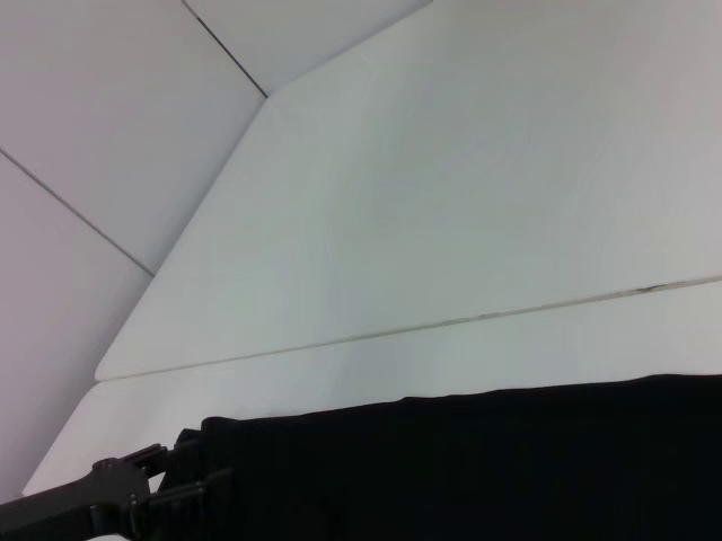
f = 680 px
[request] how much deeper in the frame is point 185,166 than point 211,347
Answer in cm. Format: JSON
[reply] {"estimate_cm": 33.4}
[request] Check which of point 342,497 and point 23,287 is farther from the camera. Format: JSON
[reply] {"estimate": "point 23,287"}
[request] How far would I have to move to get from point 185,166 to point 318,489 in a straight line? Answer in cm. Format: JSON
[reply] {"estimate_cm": 70.6}
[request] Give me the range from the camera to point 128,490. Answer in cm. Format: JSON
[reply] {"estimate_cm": 45.7}
